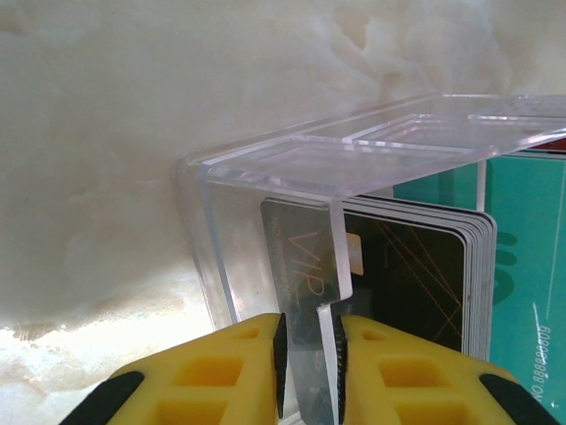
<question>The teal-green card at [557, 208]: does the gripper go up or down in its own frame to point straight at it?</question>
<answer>up</answer>
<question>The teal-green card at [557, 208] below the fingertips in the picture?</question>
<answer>no</answer>
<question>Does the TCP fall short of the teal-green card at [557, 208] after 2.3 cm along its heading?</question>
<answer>no</answer>
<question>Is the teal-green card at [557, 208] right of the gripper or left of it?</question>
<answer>right</answer>
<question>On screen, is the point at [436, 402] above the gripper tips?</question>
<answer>no</answer>
